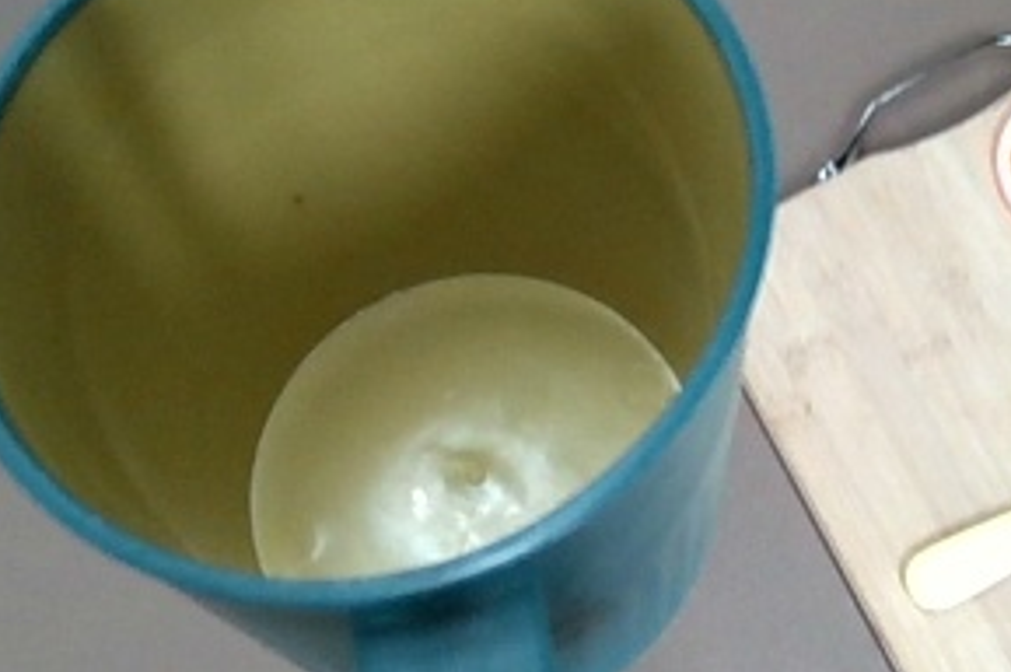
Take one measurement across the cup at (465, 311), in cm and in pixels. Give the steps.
True size: about 7.1 cm
Edges: (170, 584), (747, 53)
Apparent size = sqrt((747 - 170)^2 + (584 - 53)^2) = 784 px
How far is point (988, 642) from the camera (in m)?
0.489
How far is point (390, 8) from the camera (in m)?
0.162
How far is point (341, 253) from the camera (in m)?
0.199
